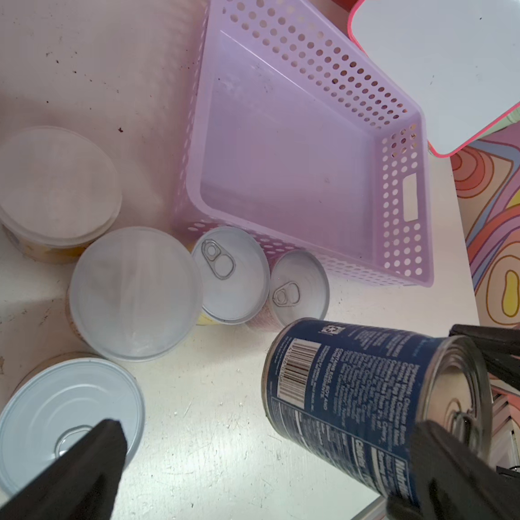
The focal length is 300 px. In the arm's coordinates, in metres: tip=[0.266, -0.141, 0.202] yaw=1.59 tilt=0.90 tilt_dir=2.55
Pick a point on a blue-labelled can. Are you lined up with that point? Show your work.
Blue-labelled can: at (353, 382)
Spot straight below the gripper: (129, 380)
Gap right in the image ≈ 0.071 m
Gap up in the image ≈ 0.009 m
Image right, in the arm's axes = (cos(yaw), sin(yaw)) = (cos(1.59), sin(1.59)) = (-0.019, 1.000)
Image up, in the arm's axes = (-sin(yaw), cos(yaw)) = (-1.000, -0.019)
Move = gap right * image right + gap up * image up = 0.071 * (-0.019, 1.000) + 0.009 * (-1.000, -0.019) = (-0.010, 0.071) m
Goal = tip + move = (0.266, -0.141) + (-0.010, 0.071) = (0.256, -0.070) m
Distance to move = sqrt((-0.010)^2 + 0.071^2) = 0.072 m
Lined up (within 0.02 m)? 0.072 >= 0.02, so no
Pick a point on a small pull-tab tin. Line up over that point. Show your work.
Small pull-tab tin: at (218, 258)
Spot straight below the gripper: (129, 380)
Gap right in the image ≈ 0.045 m
Gap up in the image ≈ 0.088 m
Image right, in the arm's axes = (cos(yaw), sin(yaw)) = (cos(1.59), sin(1.59)) = (-0.019, 1.000)
Image up, in the arm's axes = (-sin(yaw), cos(yaw)) = (-1.000, -0.019)
Move = gap right * image right + gap up * image up = 0.045 * (-0.019, 1.000) + 0.088 * (-1.000, -0.019) = (-0.089, 0.043) m
Goal = tip + move = (0.266, -0.141) + (-0.089, 0.043) = (0.177, -0.098) m
Distance to move = sqrt((-0.089)^2 + 0.043^2) = 0.099 m
Already lined up (within 0.02 m)? 0.099 >= 0.02, so no
